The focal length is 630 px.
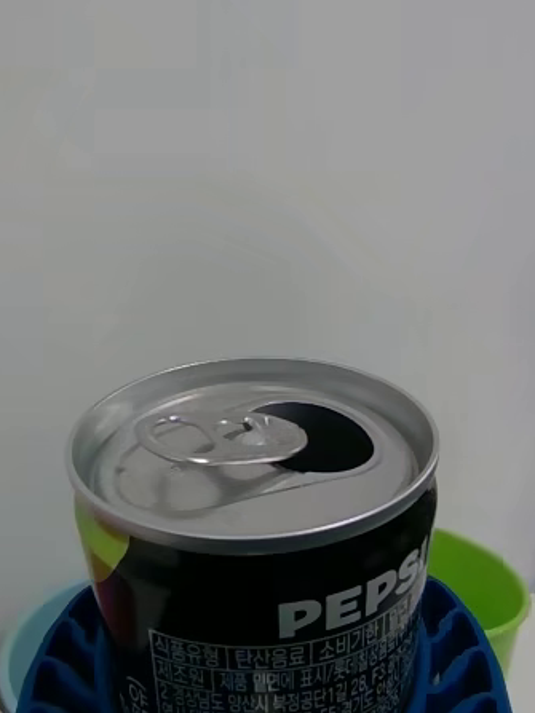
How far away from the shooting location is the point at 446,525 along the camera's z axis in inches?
25.51

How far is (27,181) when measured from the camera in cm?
29.3

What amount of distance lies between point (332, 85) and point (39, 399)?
270mm

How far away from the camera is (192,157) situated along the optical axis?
0.351 meters

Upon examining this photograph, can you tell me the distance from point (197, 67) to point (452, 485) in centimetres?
47.1

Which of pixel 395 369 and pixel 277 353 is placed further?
pixel 395 369

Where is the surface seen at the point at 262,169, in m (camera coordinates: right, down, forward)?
(-0.003, -0.114, 0.386)

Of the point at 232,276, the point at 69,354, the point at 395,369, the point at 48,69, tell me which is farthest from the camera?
the point at 395,369

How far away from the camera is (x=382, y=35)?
43.4 centimetres

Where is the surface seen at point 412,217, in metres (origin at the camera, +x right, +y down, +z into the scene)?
(0.114, -0.109, 0.497)

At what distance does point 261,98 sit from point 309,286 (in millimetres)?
124

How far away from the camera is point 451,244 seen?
1.775 ft

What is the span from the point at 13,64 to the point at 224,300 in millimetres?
166

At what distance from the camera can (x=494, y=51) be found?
525mm

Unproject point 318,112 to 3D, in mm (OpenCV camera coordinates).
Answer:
(33, -157, 407)

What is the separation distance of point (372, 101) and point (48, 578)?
0.370 m

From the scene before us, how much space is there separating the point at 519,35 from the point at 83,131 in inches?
16.61

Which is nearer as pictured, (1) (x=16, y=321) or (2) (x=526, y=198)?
(1) (x=16, y=321)

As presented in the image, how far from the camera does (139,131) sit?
1.073 ft

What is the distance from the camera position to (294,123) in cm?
39.6

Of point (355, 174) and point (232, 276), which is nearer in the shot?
point (232, 276)

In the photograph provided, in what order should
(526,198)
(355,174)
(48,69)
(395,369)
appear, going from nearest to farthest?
(48,69) < (355,174) < (395,369) < (526,198)

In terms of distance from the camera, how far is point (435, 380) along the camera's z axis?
0.569 metres
